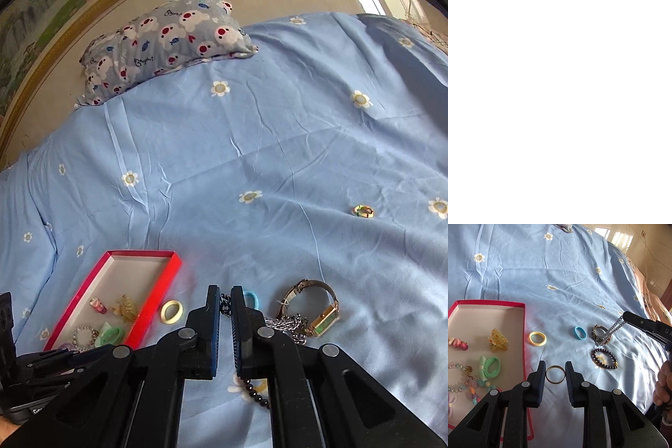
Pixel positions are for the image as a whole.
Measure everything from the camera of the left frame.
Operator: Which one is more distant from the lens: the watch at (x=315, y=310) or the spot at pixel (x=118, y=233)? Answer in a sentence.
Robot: Of the watch at (x=315, y=310) and the spot at pixel (x=118, y=233), the one sitting further away is the spot at pixel (x=118, y=233).
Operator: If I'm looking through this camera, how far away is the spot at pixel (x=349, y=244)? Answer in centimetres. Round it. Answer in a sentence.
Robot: The camera is separated from the spot at pixel (x=349, y=244) by 22 cm.
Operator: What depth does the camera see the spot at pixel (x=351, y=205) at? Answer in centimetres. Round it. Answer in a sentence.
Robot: Looking through the camera, the spot at pixel (x=351, y=205) is about 27 cm away.
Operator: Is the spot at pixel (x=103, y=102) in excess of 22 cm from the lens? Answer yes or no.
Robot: yes
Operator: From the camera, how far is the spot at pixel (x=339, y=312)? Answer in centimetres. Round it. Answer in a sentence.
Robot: The estimated depth of the spot at pixel (x=339, y=312) from the camera is 17 cm.
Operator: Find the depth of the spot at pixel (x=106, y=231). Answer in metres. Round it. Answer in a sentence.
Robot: From where the picture was taken, the spot at pixel (x=106, y=231) is about 0.56 m away.
